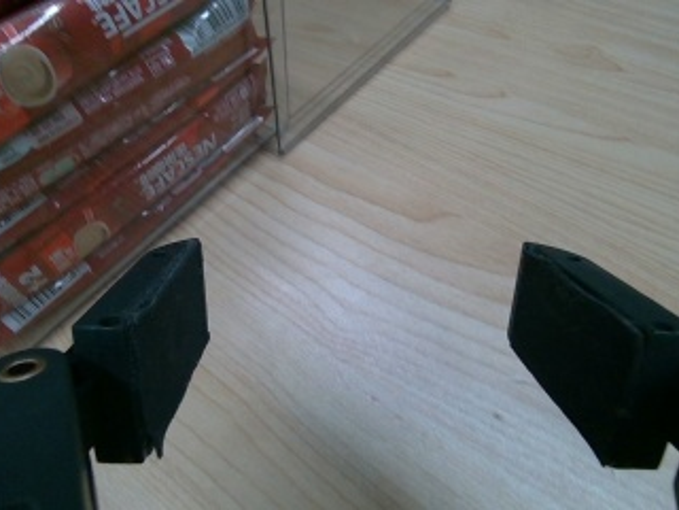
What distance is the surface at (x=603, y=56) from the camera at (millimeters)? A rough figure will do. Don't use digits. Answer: Two hundred eighty-three millimetres.
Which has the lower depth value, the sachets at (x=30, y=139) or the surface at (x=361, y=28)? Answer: The sachets at (x=30, y=139).
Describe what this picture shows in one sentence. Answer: Two black gripper fingers are open above a light wood-grain surface, with red Nescafe sachets stacked in a clear container at the upper left.
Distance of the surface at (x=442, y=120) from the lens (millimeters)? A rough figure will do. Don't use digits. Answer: Two hundred forty-four millimetres.
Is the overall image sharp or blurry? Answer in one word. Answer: Blurry
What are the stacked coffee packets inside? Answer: A clear container
